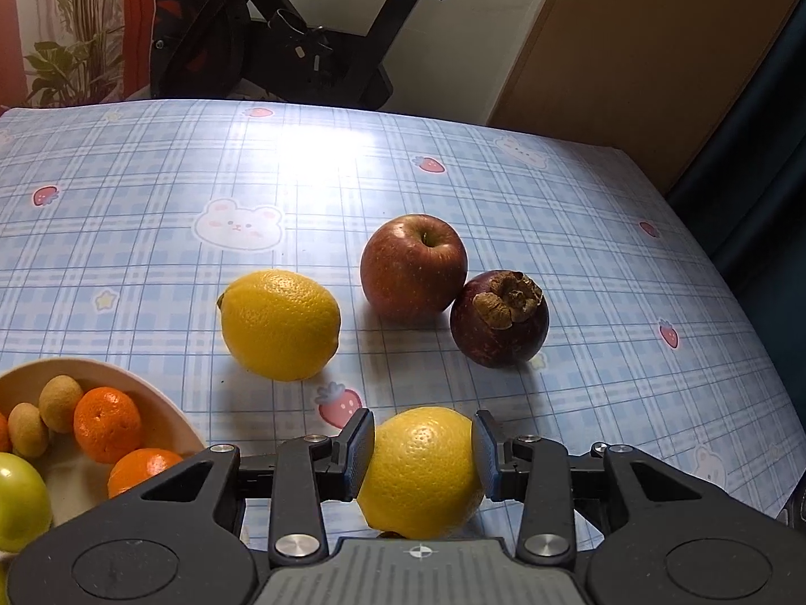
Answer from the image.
> Grasp planning: width of the red apple at (413, 259)? No need to be exact.
approx. 62 mm
> I want the one farther from the camera, the lemon at (281, 321) or the exercise bike at (208, 44).
the exercise bike
